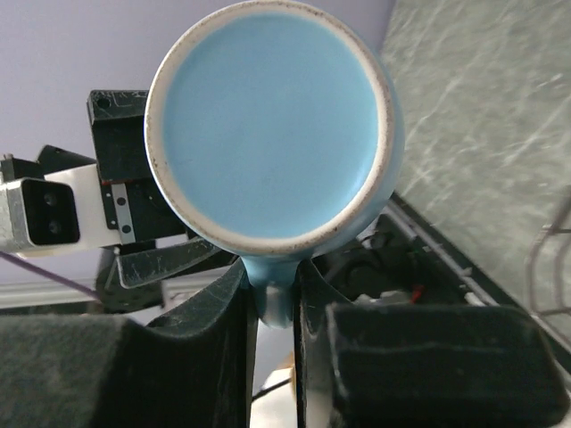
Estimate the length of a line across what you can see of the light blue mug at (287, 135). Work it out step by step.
Real size: about 6.2 cm
Edge pixels: (184, 220), (379, 62)
Size in pixels = sqrt((379 - 184)^2 + (220 - 62)^2) = 251 px
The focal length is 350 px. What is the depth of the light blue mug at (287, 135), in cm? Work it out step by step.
Depth = focal length * real size / size in pixels = 350 * 6.2 / 251 = 8.6 cm
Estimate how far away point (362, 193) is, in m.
0.09
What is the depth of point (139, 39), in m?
0.51
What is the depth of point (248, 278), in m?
0.11
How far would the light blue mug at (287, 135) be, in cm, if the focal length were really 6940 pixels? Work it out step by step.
Depth = focal length * real size / size in pixels = 6940 * 6.2 / 251 = 171.4 cm
